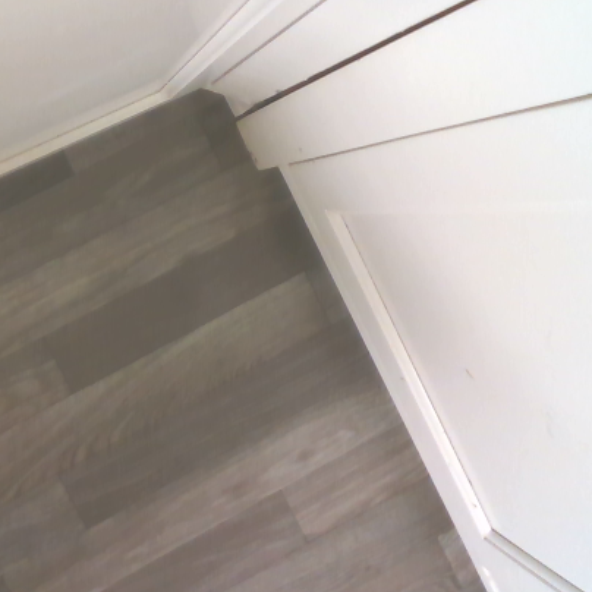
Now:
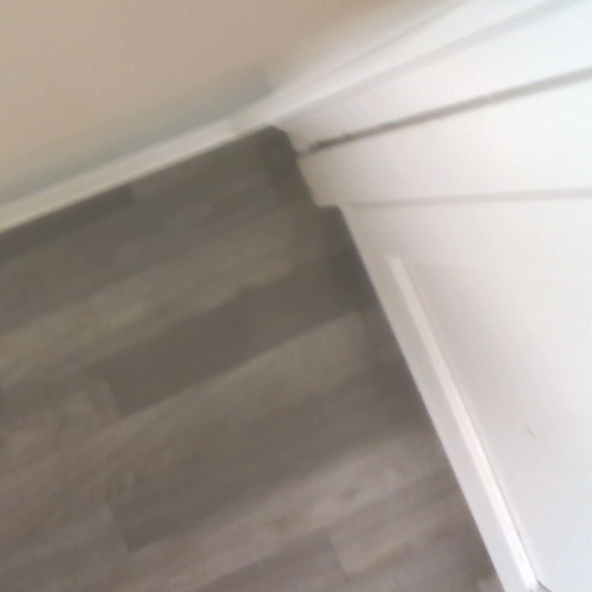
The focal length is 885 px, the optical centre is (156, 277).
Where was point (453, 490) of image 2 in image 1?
[407, 446]
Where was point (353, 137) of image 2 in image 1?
[285, 93]
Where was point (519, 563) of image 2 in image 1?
[472, 512]
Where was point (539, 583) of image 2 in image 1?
[494, 531]
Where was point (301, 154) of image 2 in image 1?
[238, 118]
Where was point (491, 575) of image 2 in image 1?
[450, 527]
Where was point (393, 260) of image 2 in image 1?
[331, 215]
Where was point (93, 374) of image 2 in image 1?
[38, 351]
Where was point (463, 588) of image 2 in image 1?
[422, 543]
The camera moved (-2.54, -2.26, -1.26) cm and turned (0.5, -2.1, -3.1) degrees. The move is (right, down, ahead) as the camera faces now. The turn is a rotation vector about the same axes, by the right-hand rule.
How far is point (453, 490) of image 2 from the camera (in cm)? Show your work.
Match in image 1: (407, 446)
Lens distortion: small
With the camera's turn undone = (407, 446) rotated by (-0.5, 2.1, 3.1) degrees = (433, 470)
Parallax in x = 433 − 453 = -20 px
Pixels from centre = 433 − 156 = 277 px
Depth = (focal length × move right − pixels from centre × move ahead) ÷ parallax = (885 × (-2.54) − 277 × (-1.26)) ÷ (-20) = (-2247.9 − (-349.02)) ÷ (-20) = -1898.88 ÷ (-20) = 94.9 cm
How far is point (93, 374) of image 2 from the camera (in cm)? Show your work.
Match in image 1: (38, 351)
Lens distortion: small
With the camera's turn undone = (38, 351) rotated by (-0.5, 2.1, 3.1) degrees = (67, 353)
Parallax in x = 67 − 93 = -26 px
Pixels from centre = 67 − 156 = -89 px
Depth = (focal length × move right − pixels from centre × move ahead) ÷ parallax = (885 × (-2.54) − (-89) × (-1.26)) ÷ (-26) = (-2247.9 − 112.14) ÷ (-26) = -2360.04 ÷ (-26) = 90.8 cm
